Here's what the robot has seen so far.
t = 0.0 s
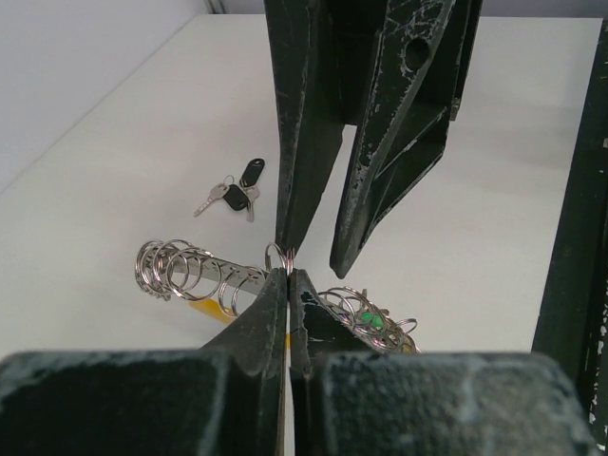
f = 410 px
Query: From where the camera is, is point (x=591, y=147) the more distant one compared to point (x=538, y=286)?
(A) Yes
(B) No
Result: A
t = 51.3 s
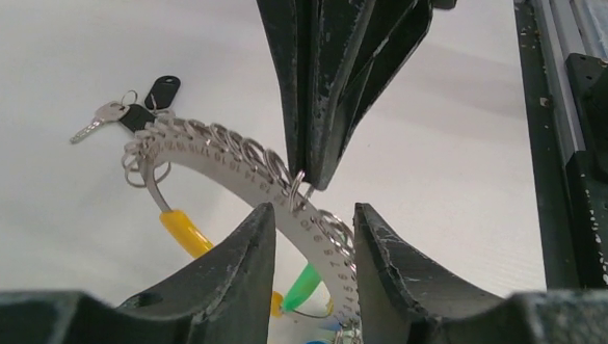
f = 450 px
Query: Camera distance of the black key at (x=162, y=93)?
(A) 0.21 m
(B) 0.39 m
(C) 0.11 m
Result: B
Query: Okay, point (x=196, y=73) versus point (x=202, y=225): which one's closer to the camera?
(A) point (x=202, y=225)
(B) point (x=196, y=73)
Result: A
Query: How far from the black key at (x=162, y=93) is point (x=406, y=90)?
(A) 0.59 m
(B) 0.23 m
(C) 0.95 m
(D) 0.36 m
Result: B
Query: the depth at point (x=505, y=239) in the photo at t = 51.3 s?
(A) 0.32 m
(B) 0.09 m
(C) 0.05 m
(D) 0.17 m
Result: A
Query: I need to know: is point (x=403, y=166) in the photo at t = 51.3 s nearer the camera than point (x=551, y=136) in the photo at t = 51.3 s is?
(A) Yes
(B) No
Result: A
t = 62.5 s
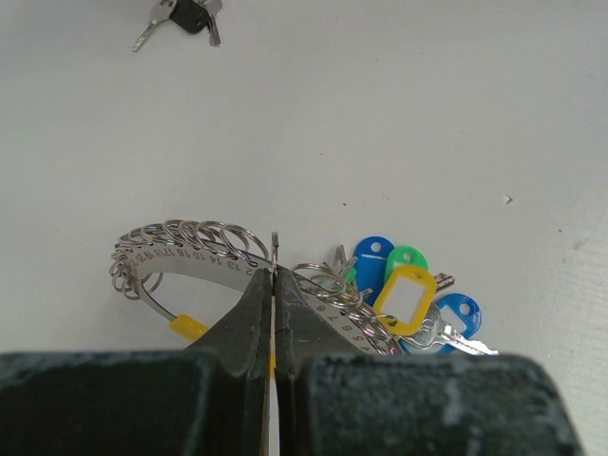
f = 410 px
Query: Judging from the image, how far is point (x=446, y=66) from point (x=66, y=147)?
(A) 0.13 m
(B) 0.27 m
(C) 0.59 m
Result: B
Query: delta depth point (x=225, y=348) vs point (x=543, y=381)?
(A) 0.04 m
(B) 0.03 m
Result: A
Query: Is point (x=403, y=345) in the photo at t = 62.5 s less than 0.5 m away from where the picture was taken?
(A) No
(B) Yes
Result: B
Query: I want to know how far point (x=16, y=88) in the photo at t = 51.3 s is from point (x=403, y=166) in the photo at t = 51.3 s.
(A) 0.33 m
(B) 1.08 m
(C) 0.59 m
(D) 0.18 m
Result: A
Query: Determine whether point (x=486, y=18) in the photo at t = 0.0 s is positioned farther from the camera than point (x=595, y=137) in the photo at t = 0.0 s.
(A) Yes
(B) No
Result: A
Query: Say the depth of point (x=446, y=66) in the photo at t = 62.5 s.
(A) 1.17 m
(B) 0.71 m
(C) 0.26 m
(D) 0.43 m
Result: C
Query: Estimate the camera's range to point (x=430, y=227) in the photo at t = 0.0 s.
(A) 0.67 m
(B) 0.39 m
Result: B
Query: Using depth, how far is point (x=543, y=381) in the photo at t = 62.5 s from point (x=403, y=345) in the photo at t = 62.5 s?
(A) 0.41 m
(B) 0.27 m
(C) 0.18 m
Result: C
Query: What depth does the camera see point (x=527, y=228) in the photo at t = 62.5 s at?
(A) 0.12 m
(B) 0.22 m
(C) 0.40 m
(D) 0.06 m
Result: B
